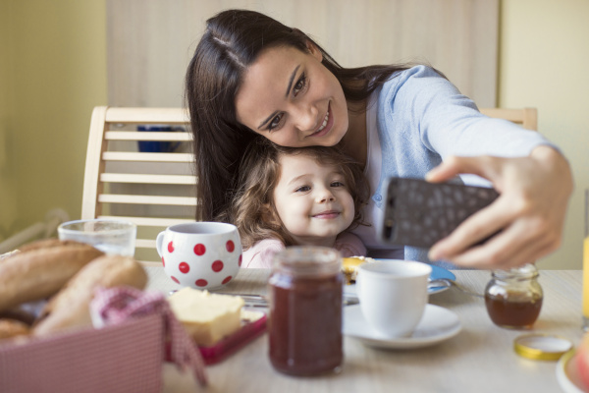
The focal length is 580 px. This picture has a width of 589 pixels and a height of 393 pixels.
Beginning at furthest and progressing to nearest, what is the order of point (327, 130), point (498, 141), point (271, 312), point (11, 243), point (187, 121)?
point (11, 243) → point (187, 121) → point (327, 130) → point (498, 141) → point (271, 312)

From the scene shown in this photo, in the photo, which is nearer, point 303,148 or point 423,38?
point 303,148

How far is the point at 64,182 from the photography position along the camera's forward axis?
2.55 meters

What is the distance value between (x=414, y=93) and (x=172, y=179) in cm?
94

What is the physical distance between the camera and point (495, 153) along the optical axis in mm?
767

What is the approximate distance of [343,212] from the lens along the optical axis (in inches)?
53.8

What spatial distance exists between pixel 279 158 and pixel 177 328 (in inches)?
37.3

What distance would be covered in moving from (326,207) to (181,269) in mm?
514

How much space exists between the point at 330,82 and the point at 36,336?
941mm

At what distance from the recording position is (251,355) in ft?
2.14

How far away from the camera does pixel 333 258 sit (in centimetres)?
59

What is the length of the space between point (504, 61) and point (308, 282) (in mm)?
2084

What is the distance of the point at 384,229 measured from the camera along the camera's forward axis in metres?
0.60

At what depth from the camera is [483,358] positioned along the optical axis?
25.0 inches

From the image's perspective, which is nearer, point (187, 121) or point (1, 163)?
point (187, 121)

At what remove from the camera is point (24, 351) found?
0.45 metres

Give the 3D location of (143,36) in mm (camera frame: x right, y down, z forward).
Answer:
(-628, -665, 2426)

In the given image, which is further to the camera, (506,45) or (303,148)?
(506,45)

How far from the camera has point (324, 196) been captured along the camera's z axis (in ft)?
4.40

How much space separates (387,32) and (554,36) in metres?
0.66

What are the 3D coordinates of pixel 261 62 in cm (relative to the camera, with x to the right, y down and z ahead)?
(-7, -29, 126)

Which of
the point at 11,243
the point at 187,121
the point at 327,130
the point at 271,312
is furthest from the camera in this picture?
the point at 11,243

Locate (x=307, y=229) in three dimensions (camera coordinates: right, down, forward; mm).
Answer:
(31, 77, 1360)
